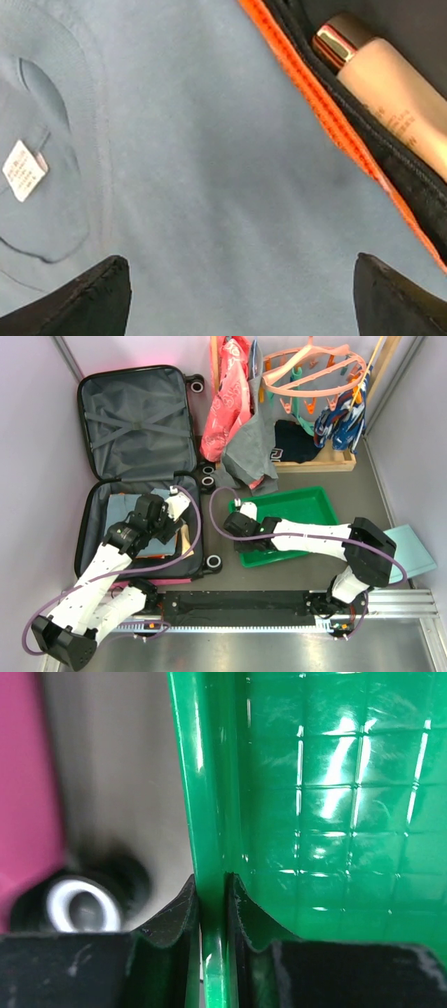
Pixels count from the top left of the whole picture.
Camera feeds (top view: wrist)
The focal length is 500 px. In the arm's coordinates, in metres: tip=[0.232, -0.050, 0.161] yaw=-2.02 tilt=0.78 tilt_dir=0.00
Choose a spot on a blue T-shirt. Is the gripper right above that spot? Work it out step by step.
Blue T-shirt: at (178, 213)
Where the gripper would land: (280, 236)
Error right in the picture ≈ -0.040 m
Error up in the picture ≈ 0.006 m
Picture right, in the arm's axes = (cos(yaw), sin(yaw)) = (cos(-2.02), sin(-2.02)) = (-0.434, -0.901)
Picture up, in the arm's axes = (-sin(yaw), cos(yaw)) = (0.901, -0.434)
Move = error right × picture right + error up × picture up = -0.040 × (-0.434, -0.901) + 0.006 × (0.901, -0.434) = (0.023, 0.033) m
Goal = tip + move = (0.232, -0.050) + (0.023, 0.033) = (0.255, -0.017) m
Distance to move = √(0.023² + 0.033²) = 0.040 m
Lined up (within 0.02 m)? 0.040 ≥ 0.02, so no
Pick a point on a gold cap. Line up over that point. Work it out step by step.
Gold cap: at (337, 43)
Where the gripper would land: (280, 236)
Error right in the picture ≈ 0.005 m
Error up in the picture ≈ 0.075 m
Picture right, in the arm's axes = (cos(yaw), sin(yaw)) = (cos(-2.02), sin(-2.02)) = (-0.434, -0.901)
Picture up, in the arm's axes = (-sin(yaw), cos(yaw)) = (0.901, -0.434)
Move = error right × picture right + error up × picture up = 0.005 × (-0.434, -0.901) + 0.075 × (0.901, -0.434) = (0.065, -0.037) m
Goal = tip + move = (0.232, -0.050) + (0.065, -0.037) = (0.297, -0.087) m
Distance to move = √(0.065² + (-0.037)²) = 0.075 m
Already lined up (within 0.02 m)? 0.075 ≥ 0.02, so no
